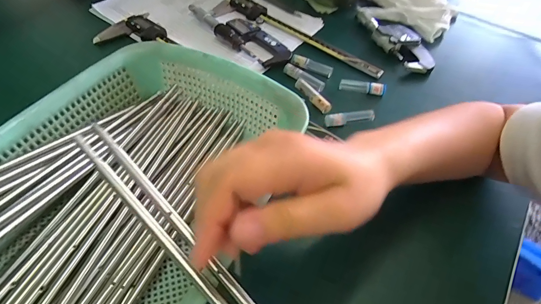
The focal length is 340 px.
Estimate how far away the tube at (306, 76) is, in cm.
43.6
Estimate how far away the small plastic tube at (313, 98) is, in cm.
41.6
